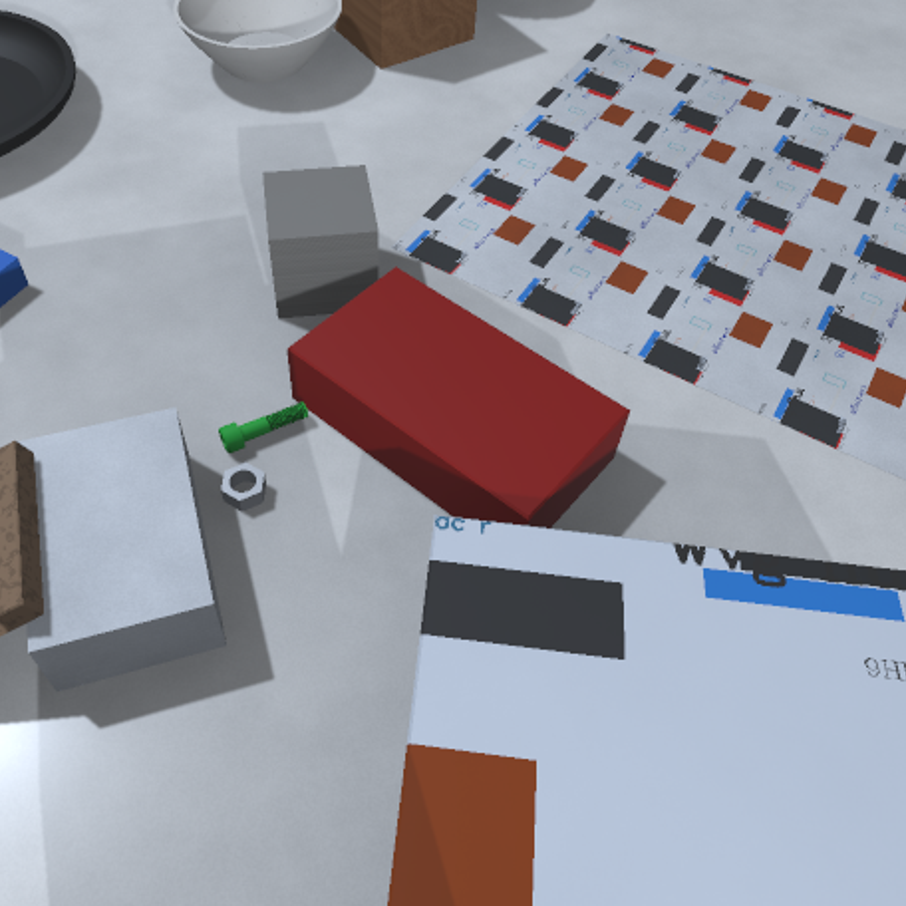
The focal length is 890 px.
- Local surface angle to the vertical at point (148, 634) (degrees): 0
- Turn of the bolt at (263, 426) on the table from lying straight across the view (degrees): 30
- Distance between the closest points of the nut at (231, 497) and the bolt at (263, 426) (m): 0.008
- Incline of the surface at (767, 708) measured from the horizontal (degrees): 0
